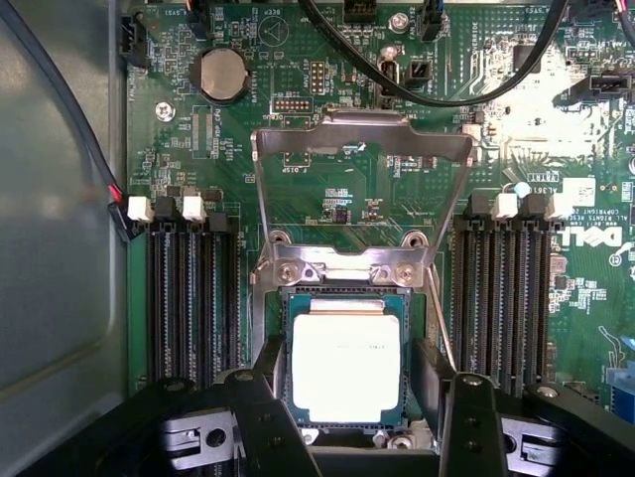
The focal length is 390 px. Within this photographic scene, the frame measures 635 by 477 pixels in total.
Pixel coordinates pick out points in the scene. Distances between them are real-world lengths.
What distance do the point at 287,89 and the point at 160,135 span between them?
0.056 m

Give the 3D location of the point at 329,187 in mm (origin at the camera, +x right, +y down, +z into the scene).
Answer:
(5, -23, 160)

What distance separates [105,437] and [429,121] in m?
0.148

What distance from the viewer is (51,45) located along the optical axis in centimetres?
11.9

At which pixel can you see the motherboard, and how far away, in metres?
(179, 149), 0.160 metres

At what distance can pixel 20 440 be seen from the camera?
0.110 m

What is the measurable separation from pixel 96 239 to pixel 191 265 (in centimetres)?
3.6

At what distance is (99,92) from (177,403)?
0.392 ft

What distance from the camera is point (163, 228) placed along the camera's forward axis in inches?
5.83

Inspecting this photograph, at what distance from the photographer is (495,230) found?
0.480ft

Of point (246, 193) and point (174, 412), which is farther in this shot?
point (246, 193)

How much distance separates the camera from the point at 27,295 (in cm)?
11.1

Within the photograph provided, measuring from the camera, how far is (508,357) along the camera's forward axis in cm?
15.7

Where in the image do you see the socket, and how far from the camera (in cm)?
(348,269), 15.5 cm

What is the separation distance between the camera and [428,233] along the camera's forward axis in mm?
160

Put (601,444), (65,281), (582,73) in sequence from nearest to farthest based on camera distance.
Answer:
1. (601,444)
2. (65,281)
3. (582,73)

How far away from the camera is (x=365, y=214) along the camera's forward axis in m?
0.160

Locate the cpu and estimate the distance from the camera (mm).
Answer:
(346, 364), 154 mm

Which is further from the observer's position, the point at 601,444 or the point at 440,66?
the point at 440,66

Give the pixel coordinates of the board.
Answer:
(169,60)

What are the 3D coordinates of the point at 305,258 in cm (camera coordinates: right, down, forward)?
(-0.5, 0.6, 15.5)
